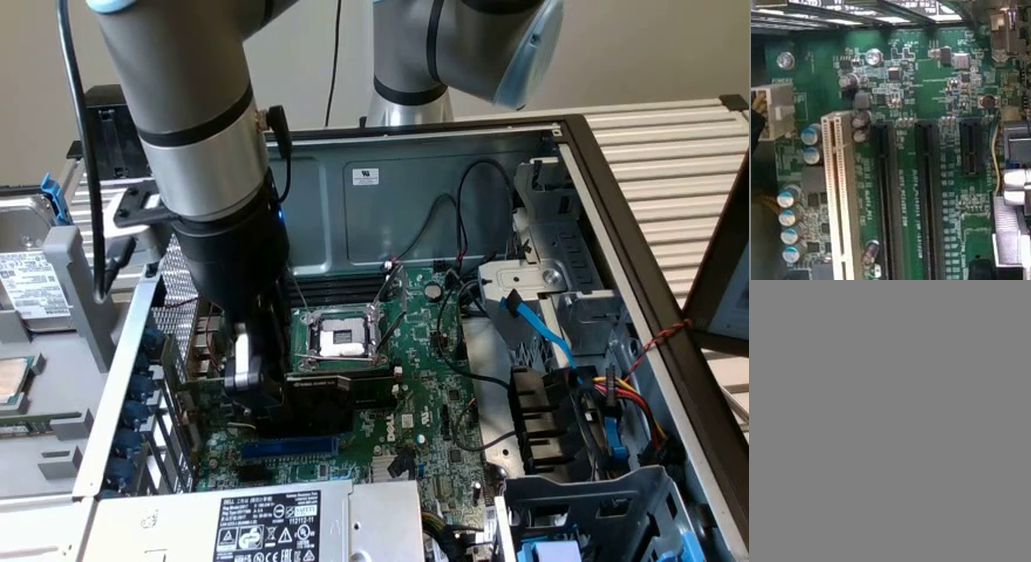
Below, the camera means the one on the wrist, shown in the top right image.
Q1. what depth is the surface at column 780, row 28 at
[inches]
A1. 7.3 inches

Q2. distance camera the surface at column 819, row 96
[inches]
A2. 8.8 inches

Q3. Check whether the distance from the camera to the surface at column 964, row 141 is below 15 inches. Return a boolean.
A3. true

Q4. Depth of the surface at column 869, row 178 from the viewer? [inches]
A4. 8.9 inches

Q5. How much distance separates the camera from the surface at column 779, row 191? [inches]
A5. 9.3 inches

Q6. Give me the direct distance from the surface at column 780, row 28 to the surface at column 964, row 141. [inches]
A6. 3.6 inches

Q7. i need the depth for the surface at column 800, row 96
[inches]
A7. 8.9 inches

